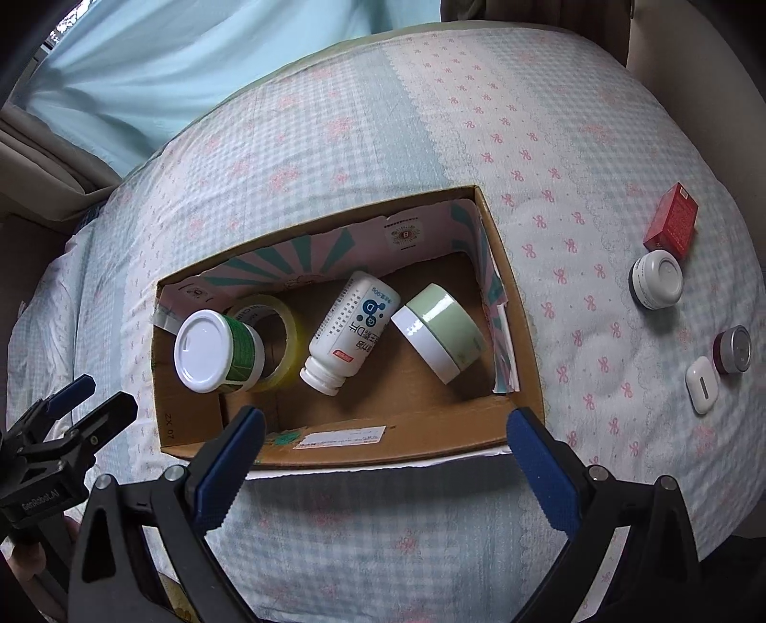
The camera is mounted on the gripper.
longest side of the white bottle located at (x=365, y=304) = 105 millimetres
breadth of the white bottle located at (x=365, y=304) = 47 millimetres
